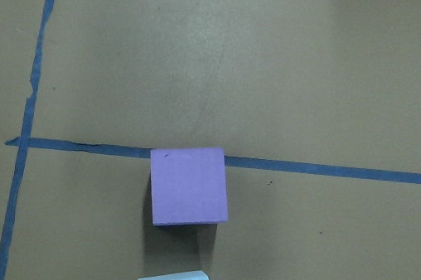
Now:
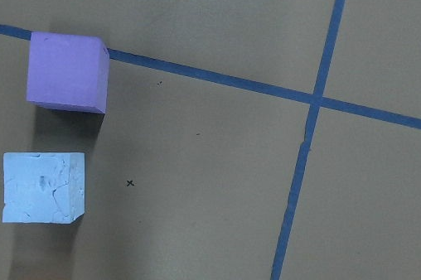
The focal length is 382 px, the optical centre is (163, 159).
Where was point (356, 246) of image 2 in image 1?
out of view
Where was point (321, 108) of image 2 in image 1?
out of view
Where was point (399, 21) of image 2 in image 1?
out of view
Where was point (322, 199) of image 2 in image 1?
out of view
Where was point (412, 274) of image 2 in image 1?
out of view
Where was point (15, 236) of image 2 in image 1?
out of view
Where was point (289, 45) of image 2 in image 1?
out of view
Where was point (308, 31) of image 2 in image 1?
out of view
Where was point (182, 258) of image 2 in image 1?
out of view
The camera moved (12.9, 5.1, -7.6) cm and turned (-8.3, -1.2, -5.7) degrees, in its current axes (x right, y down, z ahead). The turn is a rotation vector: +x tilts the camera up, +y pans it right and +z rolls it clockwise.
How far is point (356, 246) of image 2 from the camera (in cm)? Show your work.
In image 1: out of view, so can't triangulate
Estimated depth ≈ 39.5 cm
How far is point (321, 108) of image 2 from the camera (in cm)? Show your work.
In image 1: out of view, so can't triangulate
Estimated depth ≈ 39.1 cm
